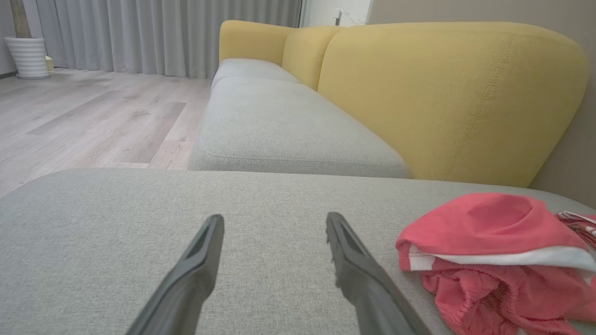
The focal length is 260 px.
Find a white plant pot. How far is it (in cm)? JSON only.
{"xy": [28, 51], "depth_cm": 236.1}
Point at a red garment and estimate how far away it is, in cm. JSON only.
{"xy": [513, 277], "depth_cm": 19.1}
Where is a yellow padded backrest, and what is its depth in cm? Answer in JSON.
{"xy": [463, 90], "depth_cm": 57.6}
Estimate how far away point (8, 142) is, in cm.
124.2
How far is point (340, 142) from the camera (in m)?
0.671
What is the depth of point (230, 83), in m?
1.234
